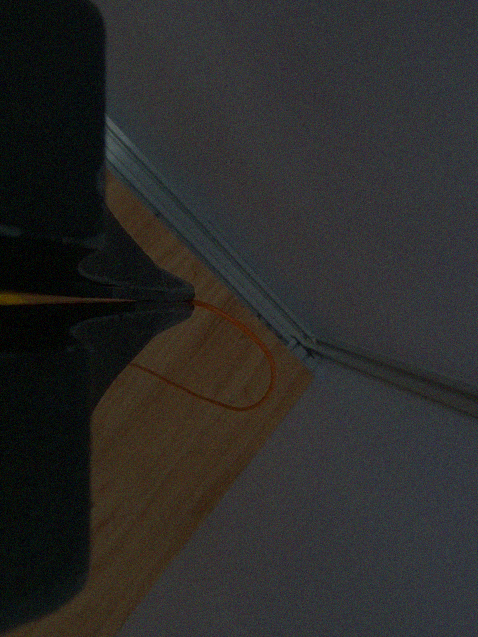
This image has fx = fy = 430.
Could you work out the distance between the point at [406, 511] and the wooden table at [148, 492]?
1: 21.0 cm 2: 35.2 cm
2: 35.2 cm
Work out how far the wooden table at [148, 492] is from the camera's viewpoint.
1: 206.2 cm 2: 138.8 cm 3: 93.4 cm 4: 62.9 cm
4: 62.9 cm
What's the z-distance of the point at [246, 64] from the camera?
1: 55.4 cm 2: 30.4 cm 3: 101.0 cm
2: 30.4 cm
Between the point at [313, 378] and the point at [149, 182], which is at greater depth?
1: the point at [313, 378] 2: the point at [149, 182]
1: the point at [313, 378]
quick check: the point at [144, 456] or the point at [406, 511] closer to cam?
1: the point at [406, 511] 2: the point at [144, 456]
1: the point at [406, 511]
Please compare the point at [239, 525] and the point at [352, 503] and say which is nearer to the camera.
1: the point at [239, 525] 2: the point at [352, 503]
2: the point at [352, 503]
